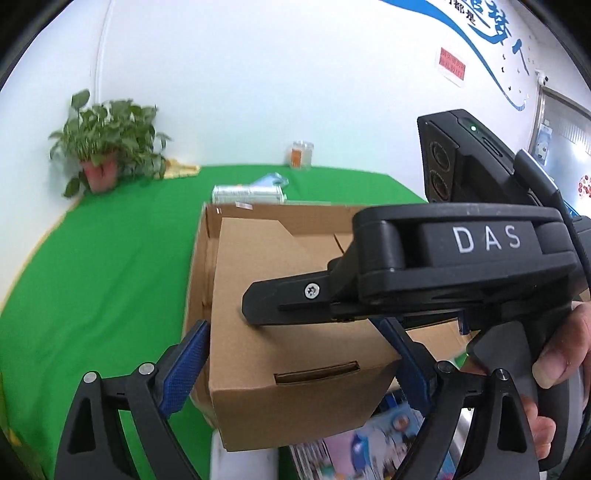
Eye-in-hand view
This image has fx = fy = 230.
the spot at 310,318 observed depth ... 8.9 cm
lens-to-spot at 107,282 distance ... 29.7 cm
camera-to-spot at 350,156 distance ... 96.4 cm
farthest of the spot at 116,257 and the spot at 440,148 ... the spot at 116,257
